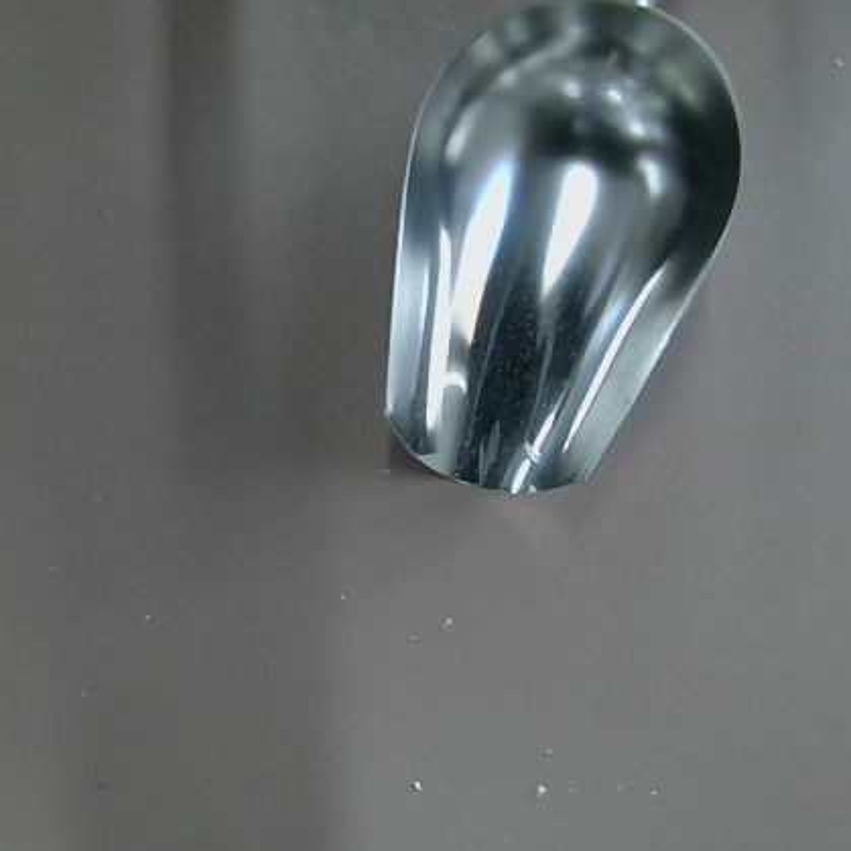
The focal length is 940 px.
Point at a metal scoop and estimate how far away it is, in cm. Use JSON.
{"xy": [567, 263], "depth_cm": 28.8}
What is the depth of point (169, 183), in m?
0.318
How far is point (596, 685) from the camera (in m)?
0.310
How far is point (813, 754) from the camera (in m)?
0.306
